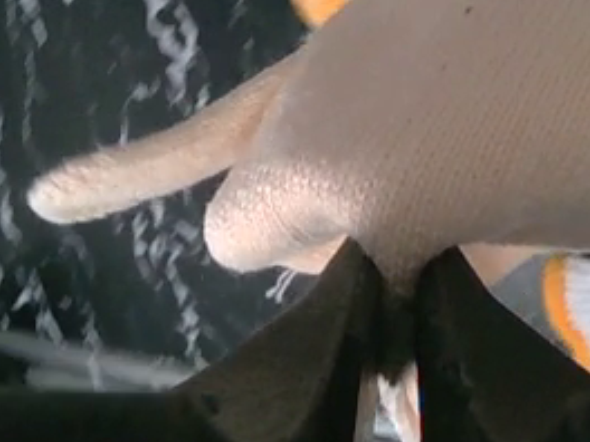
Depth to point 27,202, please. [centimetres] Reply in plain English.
The estimated depth of point 27,202 from the camera is 51.0 centimetres.
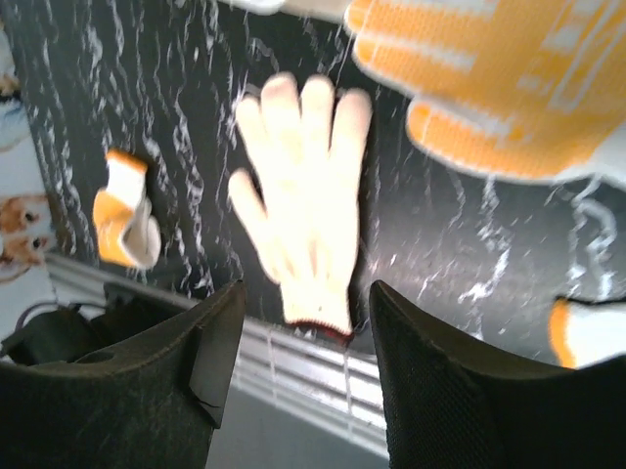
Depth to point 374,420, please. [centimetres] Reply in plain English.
The estimated depth of point 374,420 from the camera is 33.9 centimetres.
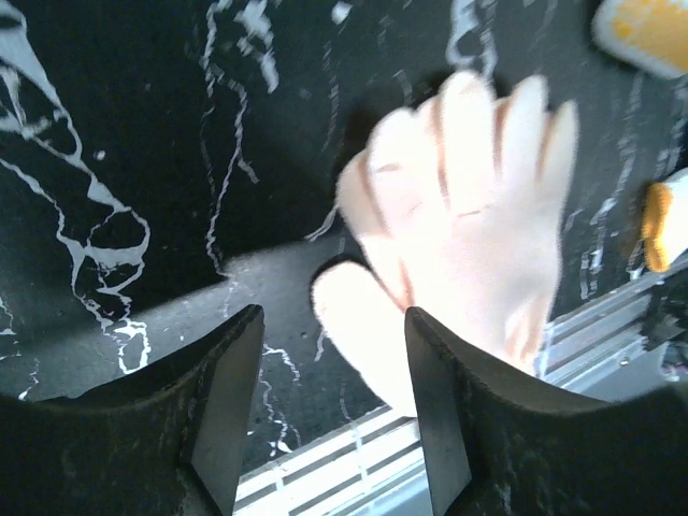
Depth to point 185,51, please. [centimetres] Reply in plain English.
The estimated depth of point 185,51 from the camera is 12.7 centimetres.
